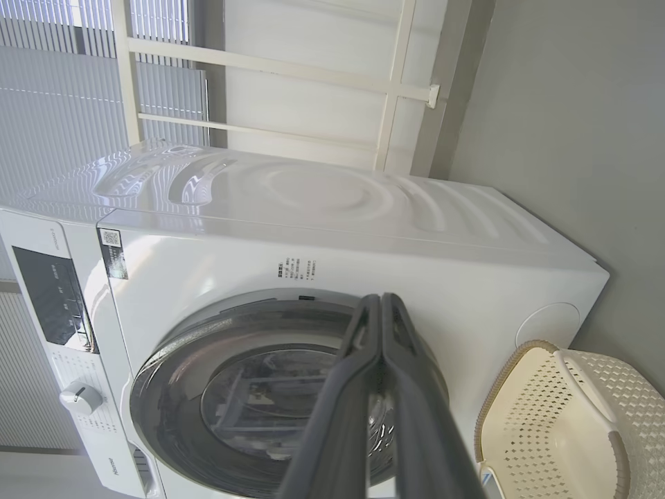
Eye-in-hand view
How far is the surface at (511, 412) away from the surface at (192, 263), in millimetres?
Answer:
535 millimetres
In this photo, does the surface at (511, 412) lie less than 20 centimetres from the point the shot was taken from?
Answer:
nope
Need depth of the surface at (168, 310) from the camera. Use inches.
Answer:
17.4 inches
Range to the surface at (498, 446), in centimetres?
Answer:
53.3 centimetres
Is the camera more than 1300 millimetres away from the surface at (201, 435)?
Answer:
nope
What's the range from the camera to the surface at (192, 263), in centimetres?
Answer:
41.0 centimetres
